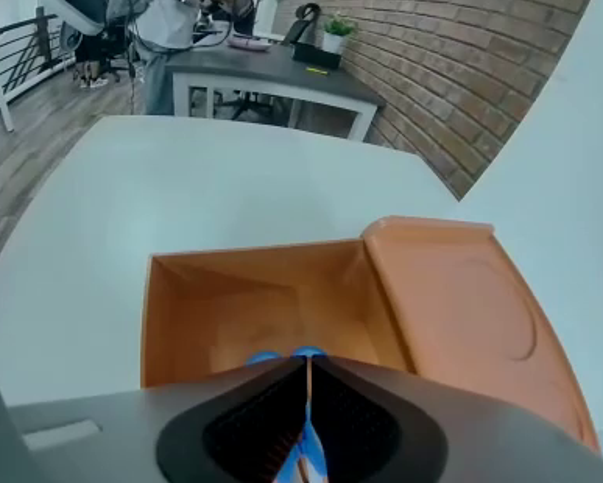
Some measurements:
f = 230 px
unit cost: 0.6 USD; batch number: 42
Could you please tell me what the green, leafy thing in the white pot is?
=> A potted plant.
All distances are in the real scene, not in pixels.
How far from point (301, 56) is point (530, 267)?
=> 125.3 cm.
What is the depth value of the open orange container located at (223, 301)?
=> 16.5 cm.
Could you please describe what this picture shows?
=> A gripper's view of an open orange box with its lid tilted to one side on a white surface, with a desk, people and a brick wall in the background.
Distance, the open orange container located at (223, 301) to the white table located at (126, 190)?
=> 16.7 cm.
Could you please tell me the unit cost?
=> 0.6 USD
